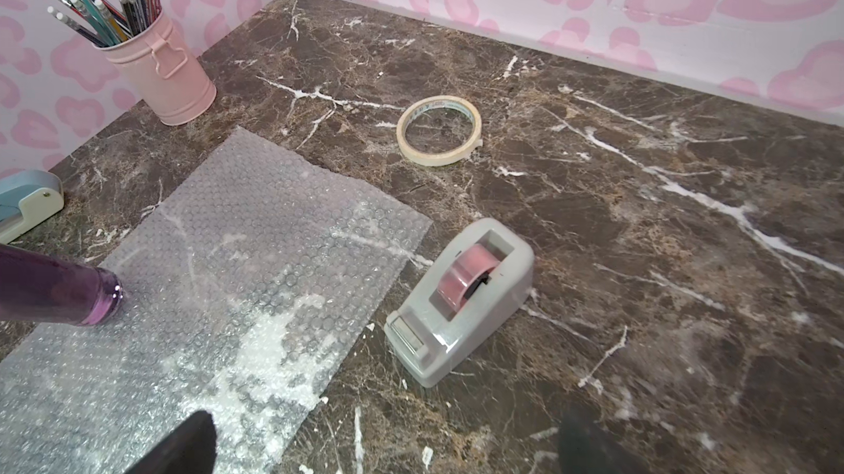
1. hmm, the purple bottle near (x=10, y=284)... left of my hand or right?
left
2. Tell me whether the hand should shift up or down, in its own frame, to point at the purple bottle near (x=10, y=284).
down
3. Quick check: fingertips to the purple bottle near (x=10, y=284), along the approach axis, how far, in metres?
0.153
